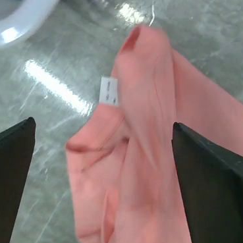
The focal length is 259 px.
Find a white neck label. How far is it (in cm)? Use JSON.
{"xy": [109, 90], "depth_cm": 23.9}
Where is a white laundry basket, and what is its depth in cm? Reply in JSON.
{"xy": [35, 9], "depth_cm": 12.5}
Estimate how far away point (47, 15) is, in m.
0.13
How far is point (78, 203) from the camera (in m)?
0.27
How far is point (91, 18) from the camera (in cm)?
22.6
